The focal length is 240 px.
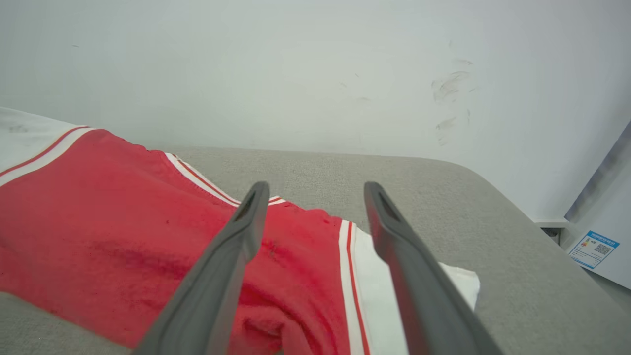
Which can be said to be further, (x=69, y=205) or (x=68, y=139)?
(x=68, y=139)

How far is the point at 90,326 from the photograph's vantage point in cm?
16.3

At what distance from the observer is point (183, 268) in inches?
6.97

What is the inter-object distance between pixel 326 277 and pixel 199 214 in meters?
0.121

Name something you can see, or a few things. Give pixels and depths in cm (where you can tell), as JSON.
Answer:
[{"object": "garment", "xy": [123, 222], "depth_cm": 18.7}, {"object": "blue label", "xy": [593, 249]}]

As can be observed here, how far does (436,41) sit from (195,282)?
61.0 cm

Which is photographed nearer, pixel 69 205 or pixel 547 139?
pixel 69 205

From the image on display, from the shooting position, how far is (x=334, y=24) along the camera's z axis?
1.599 ft

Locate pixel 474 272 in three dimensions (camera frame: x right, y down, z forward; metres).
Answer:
(0.162, 0.098, 0.238)

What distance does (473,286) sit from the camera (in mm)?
224

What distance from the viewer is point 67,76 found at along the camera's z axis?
0.529 metres

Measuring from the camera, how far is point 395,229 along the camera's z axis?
81 millimetres

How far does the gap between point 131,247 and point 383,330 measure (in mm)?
202

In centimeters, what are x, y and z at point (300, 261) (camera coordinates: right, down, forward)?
(-1.2, 7.4, 20.7)

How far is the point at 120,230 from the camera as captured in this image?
0.596ft

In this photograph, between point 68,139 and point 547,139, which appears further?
point 547,139

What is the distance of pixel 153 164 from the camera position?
0.246 m

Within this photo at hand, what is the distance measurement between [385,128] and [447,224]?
0.352 m
